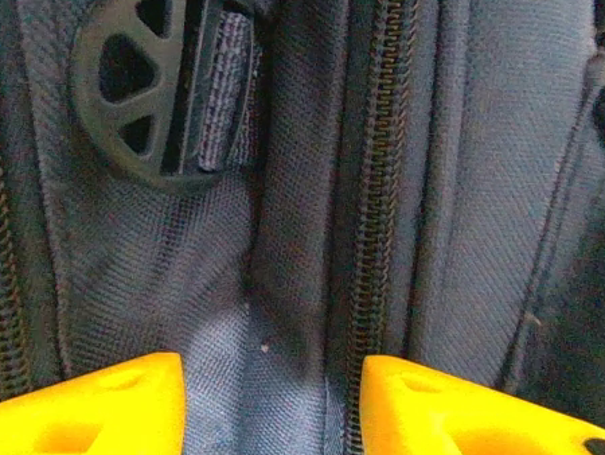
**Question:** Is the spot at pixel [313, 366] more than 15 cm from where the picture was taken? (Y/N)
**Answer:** N.

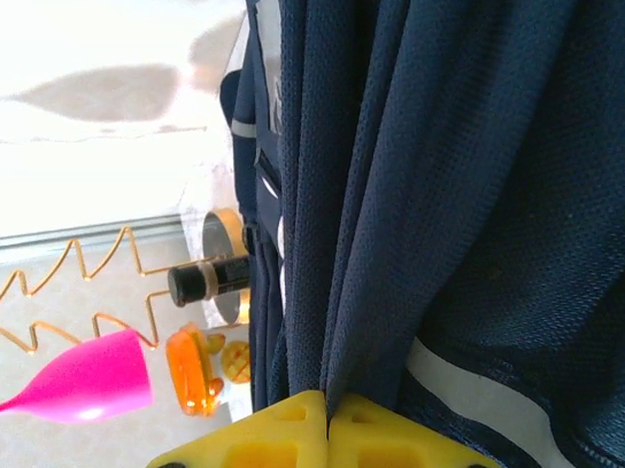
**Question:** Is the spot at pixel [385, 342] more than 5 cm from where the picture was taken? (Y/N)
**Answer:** Y.

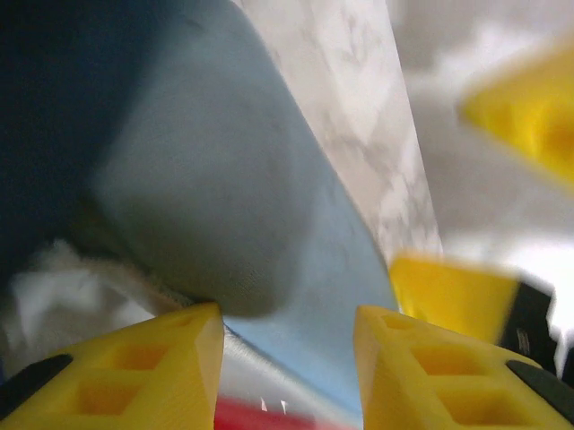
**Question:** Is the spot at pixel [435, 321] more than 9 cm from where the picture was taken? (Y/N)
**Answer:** Y.

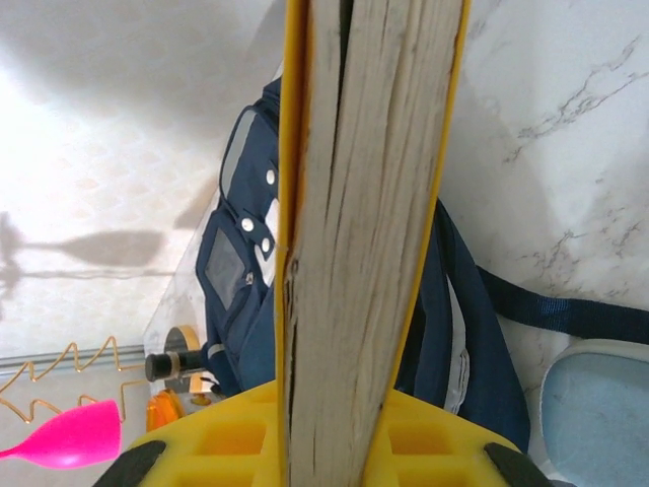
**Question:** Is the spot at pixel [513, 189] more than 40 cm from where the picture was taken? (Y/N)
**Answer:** N.

